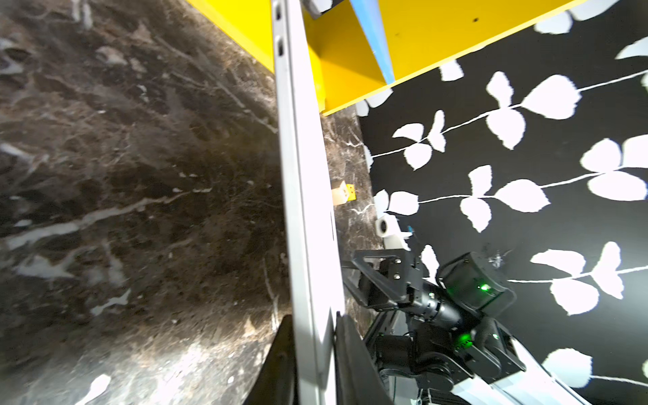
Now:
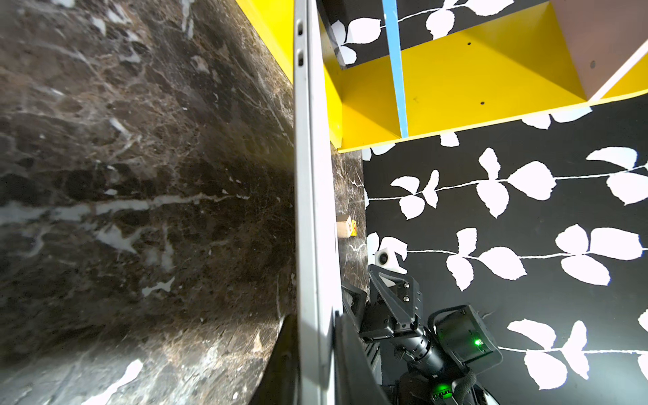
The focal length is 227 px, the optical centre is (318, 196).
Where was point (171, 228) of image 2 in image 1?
[113, 242]
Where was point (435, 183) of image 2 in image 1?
[441, 125]
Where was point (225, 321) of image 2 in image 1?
[204, 316]
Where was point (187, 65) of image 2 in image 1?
[92, 61]
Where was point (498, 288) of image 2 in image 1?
[519, 223]
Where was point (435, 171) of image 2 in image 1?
[440, 112]
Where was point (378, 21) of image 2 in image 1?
out of view
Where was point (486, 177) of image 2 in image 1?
[497, 106]
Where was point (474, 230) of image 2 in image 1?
[488, 167]
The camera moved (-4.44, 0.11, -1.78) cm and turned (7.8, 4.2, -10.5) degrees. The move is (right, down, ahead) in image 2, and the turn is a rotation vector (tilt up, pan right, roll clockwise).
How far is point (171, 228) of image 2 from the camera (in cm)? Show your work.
In image 1: (113, 242)
Lens distortion: small
Without the rotation = (113, 242) rotated by (-7.8, -4.2, 10.5) degrees = (66, 235)
Disparity in x = 66 − 171 = -105 px
Pixels from centre = 66 − 318 = -252 px
Depth = (focal length × move right − pixels from centre × move ahead) / disparity = (227 × (-4.44) − (-252) × (-1.78)) / (-105) = (-1007.88 − 448.56) / (-105) = -1456.44 / (-105) = 13.9 cm
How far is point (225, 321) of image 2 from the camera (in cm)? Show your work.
In image 1: (204, 316)
Lens distortion: small, but non-square pixels can throw off triangulation
Depth ≈ 17.2 cm
